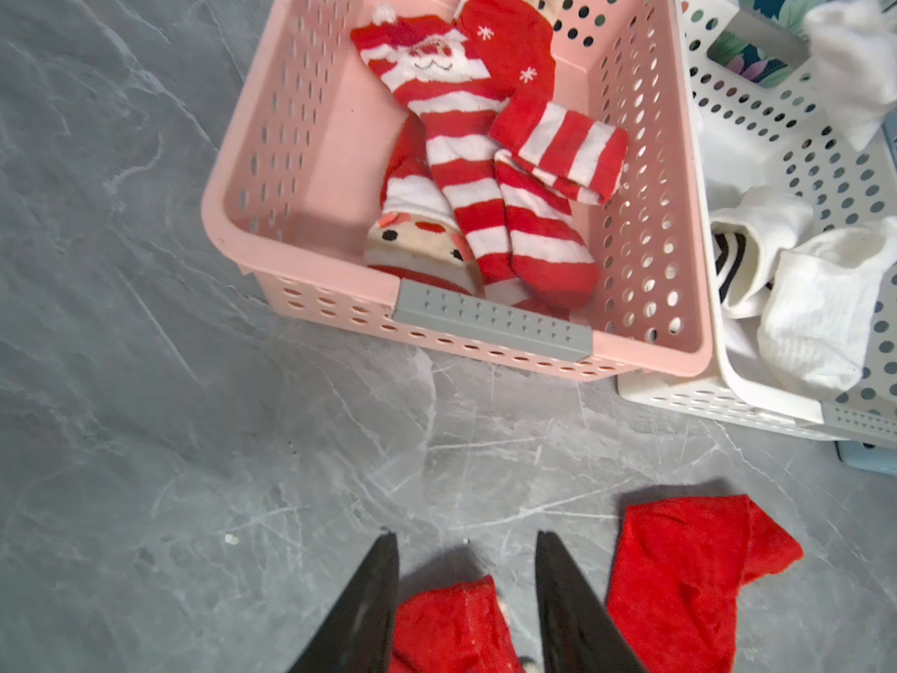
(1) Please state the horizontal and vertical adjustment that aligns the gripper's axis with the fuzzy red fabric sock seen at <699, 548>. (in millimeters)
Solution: 132 mm right; 113 mm down
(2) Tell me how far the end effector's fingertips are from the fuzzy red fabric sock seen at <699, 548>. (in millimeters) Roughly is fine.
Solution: 192 mm
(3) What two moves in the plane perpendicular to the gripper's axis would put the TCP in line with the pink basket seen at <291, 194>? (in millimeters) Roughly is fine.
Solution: 93 mm left; 63 mm up
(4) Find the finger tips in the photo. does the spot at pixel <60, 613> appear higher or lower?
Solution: lower
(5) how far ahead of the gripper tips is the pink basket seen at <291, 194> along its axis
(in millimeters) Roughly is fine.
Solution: 140 mm
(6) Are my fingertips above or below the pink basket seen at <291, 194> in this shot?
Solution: below
